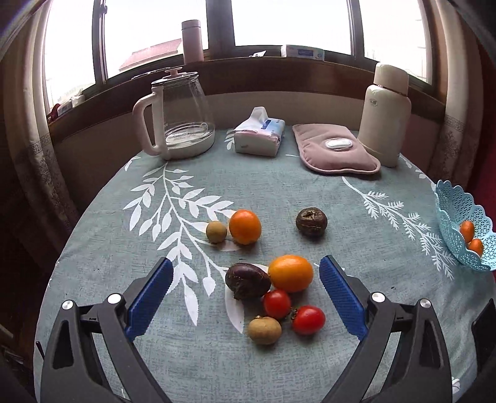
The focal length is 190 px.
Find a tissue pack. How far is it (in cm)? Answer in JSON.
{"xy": [259, 133], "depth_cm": 36.6}
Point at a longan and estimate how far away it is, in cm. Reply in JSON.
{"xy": [264, 330], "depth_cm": 12.7}
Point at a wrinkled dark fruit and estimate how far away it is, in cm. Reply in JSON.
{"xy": [311, 222], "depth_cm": 21.8}
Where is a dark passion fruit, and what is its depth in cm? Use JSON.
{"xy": [247, 281], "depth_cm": 15.2}
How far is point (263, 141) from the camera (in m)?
0.370
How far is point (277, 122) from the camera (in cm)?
42.1
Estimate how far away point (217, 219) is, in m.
0.257
